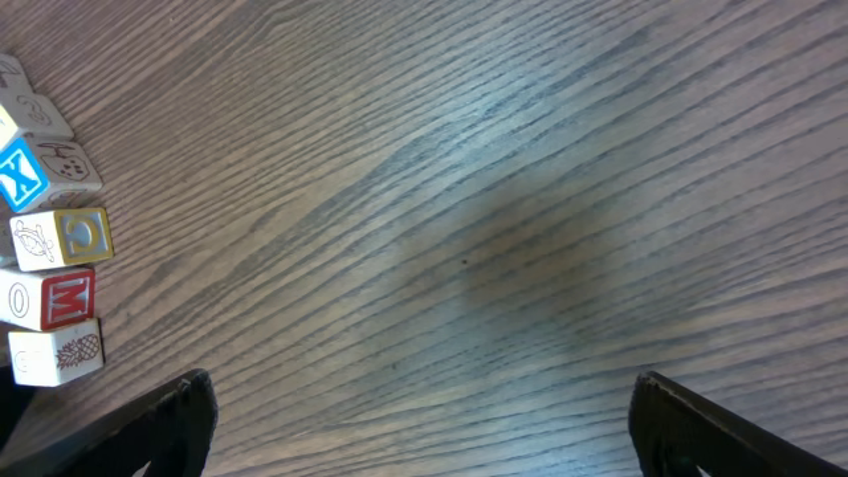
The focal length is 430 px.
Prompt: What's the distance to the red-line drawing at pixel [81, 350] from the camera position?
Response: ~24.7 cm

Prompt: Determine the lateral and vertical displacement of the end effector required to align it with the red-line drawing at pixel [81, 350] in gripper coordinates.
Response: 19.7 cm left, then 9.1 cm down

